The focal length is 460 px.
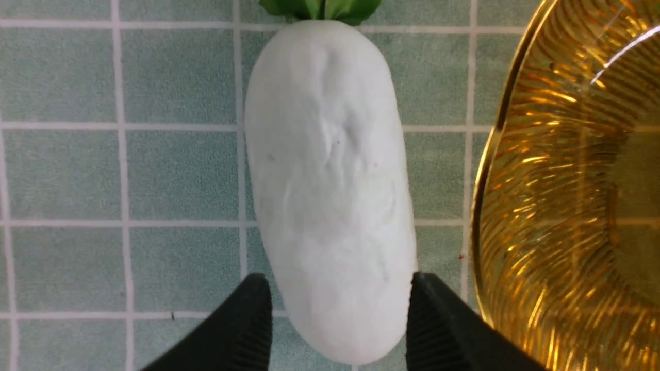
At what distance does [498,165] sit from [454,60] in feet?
0.153

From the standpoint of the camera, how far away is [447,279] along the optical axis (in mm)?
201

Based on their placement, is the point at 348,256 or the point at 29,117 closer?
the point at 348,256

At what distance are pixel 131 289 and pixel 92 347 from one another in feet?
0.099

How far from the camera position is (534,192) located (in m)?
0.194

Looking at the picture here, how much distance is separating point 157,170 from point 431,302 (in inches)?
5.34

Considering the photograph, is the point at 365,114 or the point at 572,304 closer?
the point at 365,114

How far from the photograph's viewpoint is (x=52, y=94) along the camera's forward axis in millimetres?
186

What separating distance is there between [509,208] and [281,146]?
101mm

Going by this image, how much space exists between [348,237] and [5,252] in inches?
5.84

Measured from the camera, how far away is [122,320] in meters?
0.197

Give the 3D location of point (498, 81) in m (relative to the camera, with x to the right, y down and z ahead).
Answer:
(0.069, -0.045, 0.193)

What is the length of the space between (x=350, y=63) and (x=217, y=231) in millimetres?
92

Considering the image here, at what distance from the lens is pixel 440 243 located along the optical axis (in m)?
0.199

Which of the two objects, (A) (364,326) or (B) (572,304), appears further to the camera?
(B) (572,304)

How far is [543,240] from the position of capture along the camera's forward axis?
7.76 inches

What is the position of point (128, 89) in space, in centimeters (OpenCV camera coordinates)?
(-8.2, -4.1, 18.7)

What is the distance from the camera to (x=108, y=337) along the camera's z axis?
197 millimetres

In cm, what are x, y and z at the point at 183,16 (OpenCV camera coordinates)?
(-5.9, -6.9, 18.5)

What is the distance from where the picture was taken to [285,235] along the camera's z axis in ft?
0.483

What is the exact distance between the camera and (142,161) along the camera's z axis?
0.625ft
